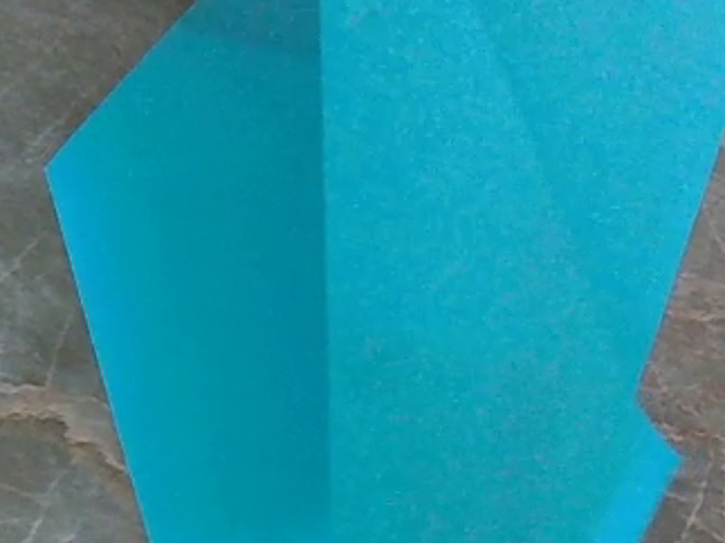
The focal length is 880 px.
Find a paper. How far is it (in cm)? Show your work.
Position in the image: (306, 129)
Edges: (90, 320), (644, 420)
Size in the image = √((644 − 90)² + (420 − 320)²) = 563 px
Physical size ≈ 8.1 cm
Distance = focal length × physical size / size in the image = 880 × 8.1 / 563 = 12.7 cm
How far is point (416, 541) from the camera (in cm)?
8.8
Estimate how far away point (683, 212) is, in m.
0.149
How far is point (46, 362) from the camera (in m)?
0.119
